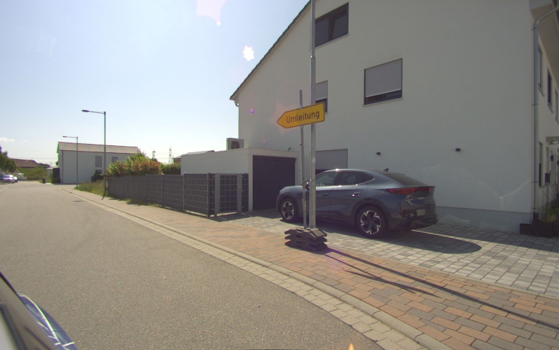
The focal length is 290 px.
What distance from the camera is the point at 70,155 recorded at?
54653mm

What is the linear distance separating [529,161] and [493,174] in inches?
32.0

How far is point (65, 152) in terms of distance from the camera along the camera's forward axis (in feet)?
177

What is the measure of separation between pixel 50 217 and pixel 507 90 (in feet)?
50.0

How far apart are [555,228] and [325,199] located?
532cm

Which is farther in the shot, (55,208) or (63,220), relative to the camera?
(55,208)

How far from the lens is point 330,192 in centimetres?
744

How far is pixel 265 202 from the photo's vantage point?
1186cm

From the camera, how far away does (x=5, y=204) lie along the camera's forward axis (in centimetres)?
1626

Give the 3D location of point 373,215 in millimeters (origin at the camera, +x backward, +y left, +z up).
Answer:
(-6605, -2230, -915)

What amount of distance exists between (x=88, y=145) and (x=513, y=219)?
228 feet

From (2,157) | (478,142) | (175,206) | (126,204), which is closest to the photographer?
(478,142)

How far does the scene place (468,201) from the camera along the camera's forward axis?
833 centimetres

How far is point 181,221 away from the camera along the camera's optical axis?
9.05 m

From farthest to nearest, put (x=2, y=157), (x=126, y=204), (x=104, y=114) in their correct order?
(x=2, y=157) → (x=104, y=114) → (x=126, y=204)

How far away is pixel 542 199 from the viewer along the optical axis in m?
7.34

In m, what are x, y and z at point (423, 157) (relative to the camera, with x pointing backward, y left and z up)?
(-9.26, -4.73, 0.50)

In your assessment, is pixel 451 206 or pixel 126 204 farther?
pixel 126 204

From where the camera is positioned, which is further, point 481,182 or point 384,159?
point 384,159

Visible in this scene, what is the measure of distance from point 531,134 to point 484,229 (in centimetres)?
261

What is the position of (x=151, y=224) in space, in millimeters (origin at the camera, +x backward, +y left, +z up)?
(-8836, 3769, -1495)

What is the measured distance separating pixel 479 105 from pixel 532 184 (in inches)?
95.0

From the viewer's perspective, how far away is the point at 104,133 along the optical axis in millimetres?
22964
